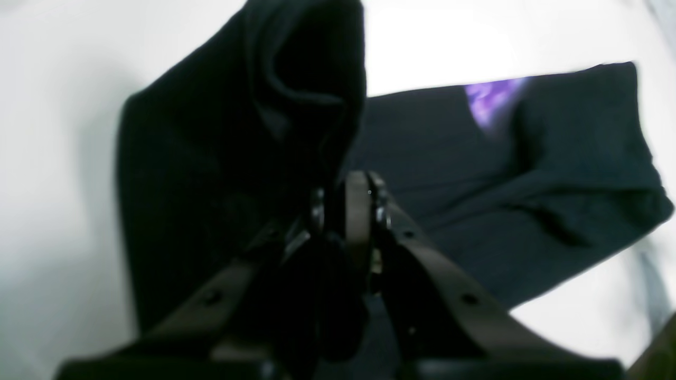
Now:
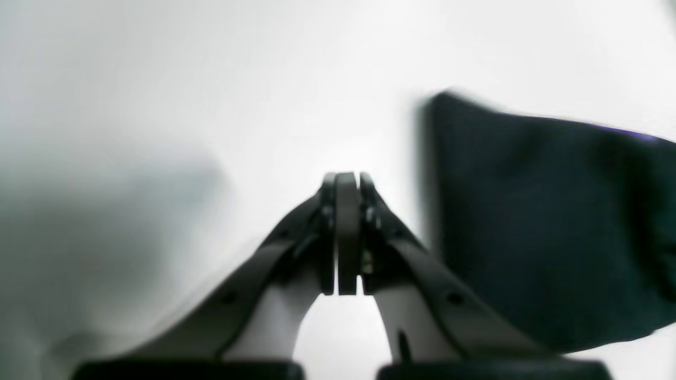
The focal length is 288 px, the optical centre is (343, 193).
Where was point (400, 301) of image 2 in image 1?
on the gripper
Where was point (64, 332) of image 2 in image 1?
out of view
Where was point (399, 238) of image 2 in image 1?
on the gripper
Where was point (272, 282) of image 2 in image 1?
on the gripper
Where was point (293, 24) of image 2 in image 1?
[75, 65]
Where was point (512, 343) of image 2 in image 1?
on the gripper
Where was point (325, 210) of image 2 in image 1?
on the gripper
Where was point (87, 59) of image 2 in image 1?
out of view
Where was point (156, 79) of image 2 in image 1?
out of view
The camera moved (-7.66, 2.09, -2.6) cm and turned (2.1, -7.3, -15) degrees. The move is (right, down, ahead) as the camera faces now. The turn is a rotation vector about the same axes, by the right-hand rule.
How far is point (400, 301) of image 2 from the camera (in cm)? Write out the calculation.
In image 1: it moves with the camera, so can't triangulate
Depth by eye ≈ 7.7 cm
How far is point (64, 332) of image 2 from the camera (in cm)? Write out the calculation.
In image 1: out of view, so can't triangulate
Depth by eye ≈ 14.6 cm
